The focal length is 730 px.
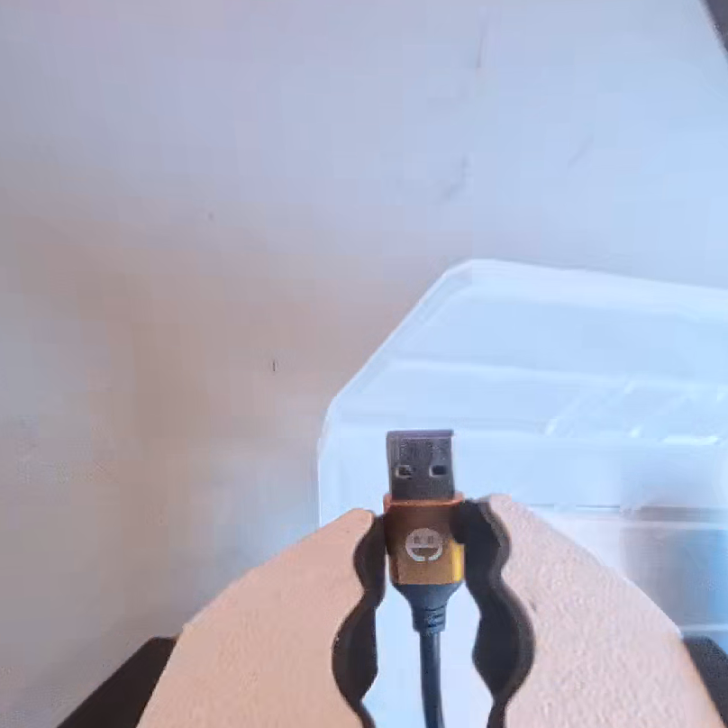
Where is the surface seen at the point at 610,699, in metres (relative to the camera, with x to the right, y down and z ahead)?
(0.028, 0.039, 0.075)

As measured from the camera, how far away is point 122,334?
0.737ft

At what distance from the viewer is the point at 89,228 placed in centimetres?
23.8

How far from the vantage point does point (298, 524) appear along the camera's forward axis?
0.209 metres

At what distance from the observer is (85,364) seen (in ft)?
0.718

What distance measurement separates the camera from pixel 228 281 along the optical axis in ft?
0.783

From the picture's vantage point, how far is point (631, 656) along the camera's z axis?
8.2cm

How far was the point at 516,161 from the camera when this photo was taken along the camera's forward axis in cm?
28.1

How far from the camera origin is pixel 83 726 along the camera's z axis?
7.7 centimetres

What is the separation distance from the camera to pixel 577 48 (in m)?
0.310
